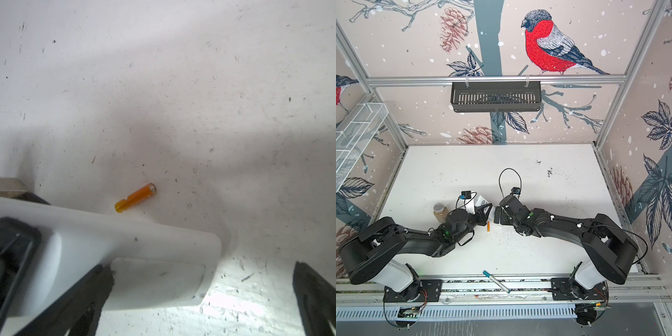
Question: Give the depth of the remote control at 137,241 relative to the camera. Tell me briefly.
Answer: The camera is 0.108m from the remote control at 137,241.

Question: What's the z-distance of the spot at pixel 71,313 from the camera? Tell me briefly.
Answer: It's roughly 0.076m from the lens.

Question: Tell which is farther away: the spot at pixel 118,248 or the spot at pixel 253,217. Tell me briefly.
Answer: The farther one is the spot at pixel 253,217.

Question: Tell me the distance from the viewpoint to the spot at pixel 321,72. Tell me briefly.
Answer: Depth: 0.121m.

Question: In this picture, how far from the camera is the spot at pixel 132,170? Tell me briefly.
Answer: Its depth is about 0.199m.

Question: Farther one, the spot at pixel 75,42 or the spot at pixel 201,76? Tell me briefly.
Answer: Probably the spot at pixel 75,42.

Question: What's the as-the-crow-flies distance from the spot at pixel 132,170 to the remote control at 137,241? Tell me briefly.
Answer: Estimated: 0.099m.

